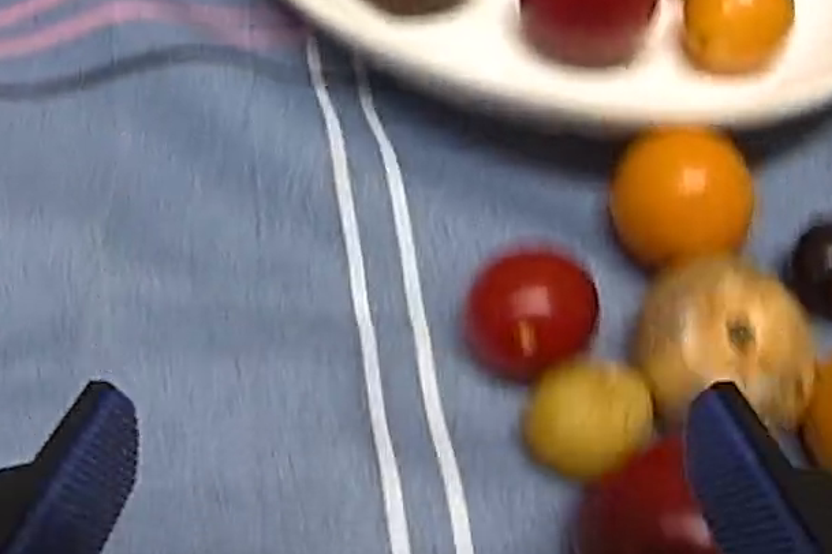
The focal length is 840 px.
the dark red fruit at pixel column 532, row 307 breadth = 1.2 inches.
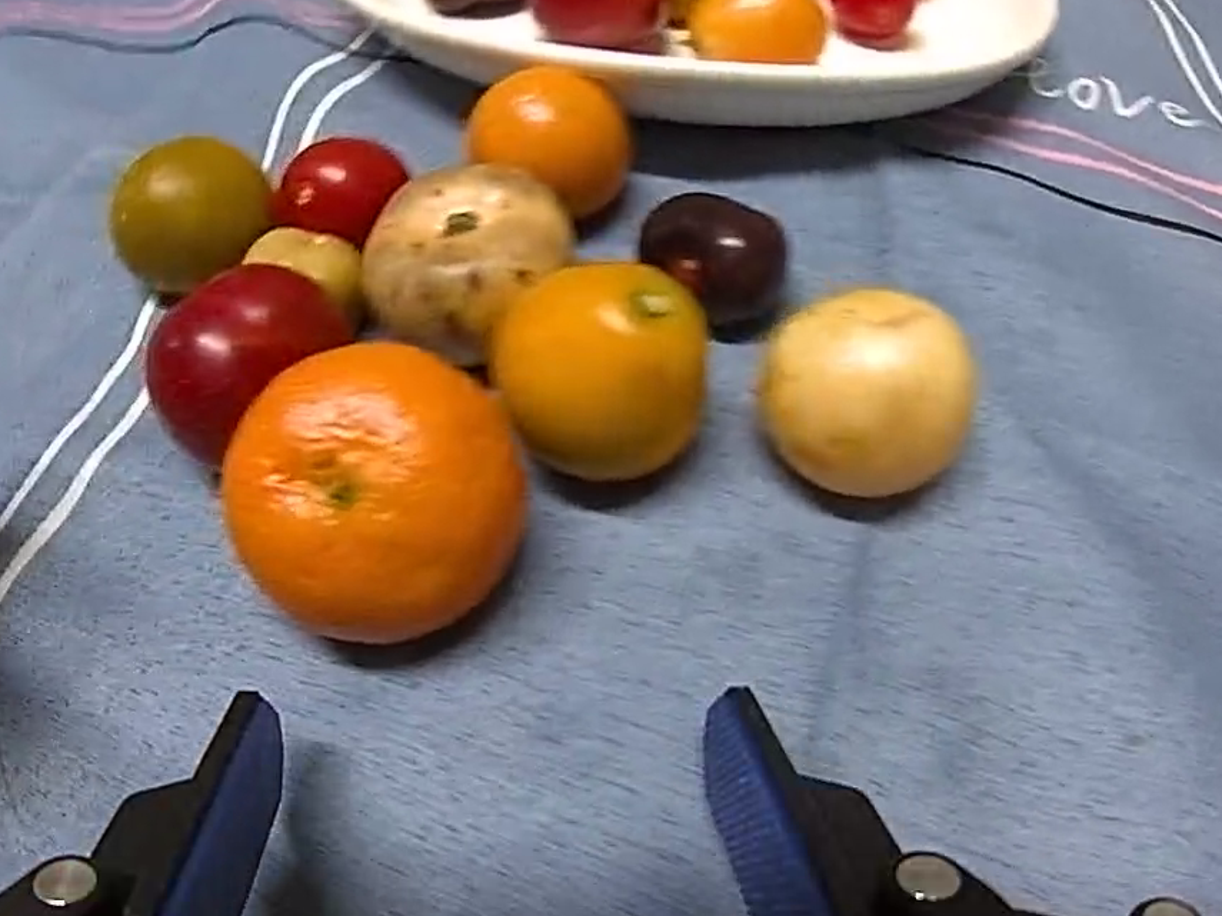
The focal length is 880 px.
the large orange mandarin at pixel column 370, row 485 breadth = 1.7 inches.
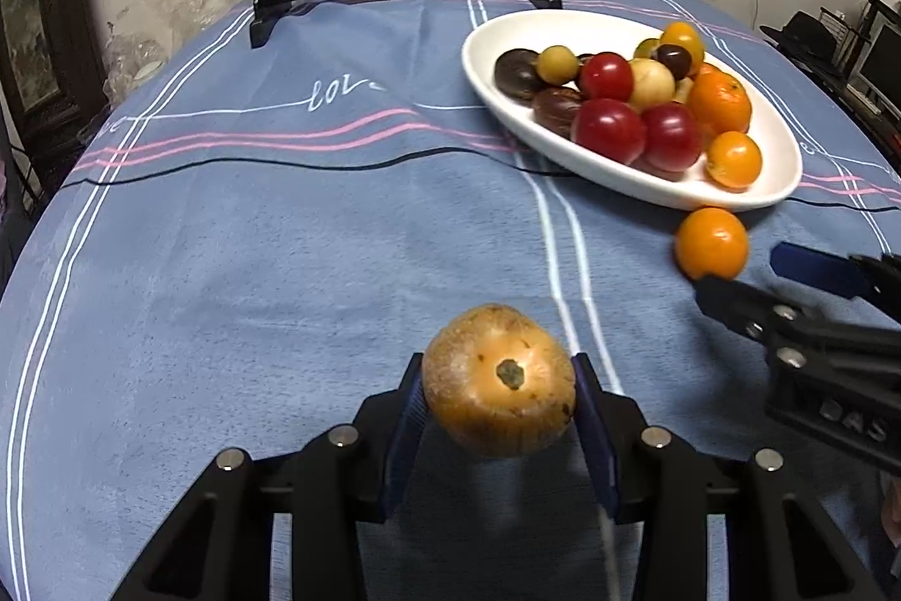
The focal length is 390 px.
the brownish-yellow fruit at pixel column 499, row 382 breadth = 1.8 inches.
